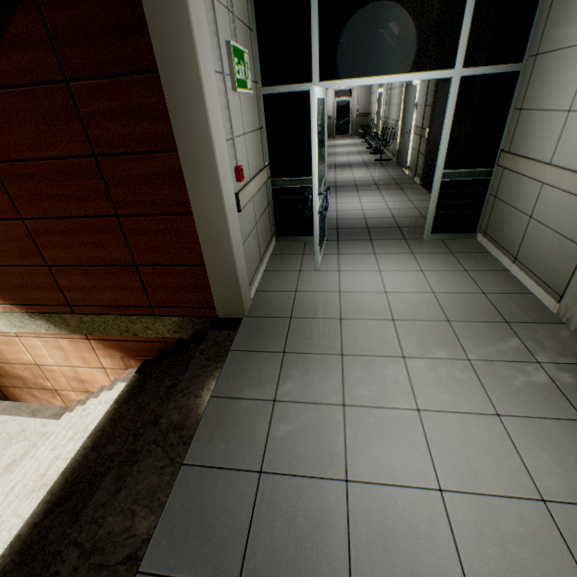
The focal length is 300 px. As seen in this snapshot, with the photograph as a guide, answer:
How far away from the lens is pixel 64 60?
207 centimetres

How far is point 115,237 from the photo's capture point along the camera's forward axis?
2785mm

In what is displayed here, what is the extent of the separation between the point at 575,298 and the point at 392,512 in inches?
95.4

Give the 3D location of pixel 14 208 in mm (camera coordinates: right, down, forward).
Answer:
(-2566, -746, 2757)

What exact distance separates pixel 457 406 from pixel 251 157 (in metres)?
3.08

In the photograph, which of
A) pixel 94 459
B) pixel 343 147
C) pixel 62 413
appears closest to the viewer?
pixel 94 459

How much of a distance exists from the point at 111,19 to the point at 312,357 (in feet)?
9.09

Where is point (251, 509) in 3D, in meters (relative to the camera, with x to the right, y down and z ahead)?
(-0.20, 1.19, 1.60)

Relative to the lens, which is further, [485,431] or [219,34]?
[219,34]

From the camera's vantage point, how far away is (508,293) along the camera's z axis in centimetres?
312

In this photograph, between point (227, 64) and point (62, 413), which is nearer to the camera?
point (227, 64)

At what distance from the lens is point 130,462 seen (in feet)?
6.69

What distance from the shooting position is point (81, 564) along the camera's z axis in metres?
1.45

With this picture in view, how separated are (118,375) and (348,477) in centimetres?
339

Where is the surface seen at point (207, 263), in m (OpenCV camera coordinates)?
(-0.76, -0.24, 2.77)

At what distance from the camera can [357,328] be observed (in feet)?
9.22

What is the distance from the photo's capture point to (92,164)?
96.1 inches

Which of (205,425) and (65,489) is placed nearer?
(205,425)

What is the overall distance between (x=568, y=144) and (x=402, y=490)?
3219 millimetres

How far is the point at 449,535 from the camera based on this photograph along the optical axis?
1.45 meters

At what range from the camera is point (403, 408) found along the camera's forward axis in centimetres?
205

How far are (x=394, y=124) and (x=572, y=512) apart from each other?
10981 millimetres

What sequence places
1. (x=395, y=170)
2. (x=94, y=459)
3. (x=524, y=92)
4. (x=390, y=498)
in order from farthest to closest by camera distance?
(x=395, y=170), (x=524, y=92), (x=94, y=459), (x=390, y=498)
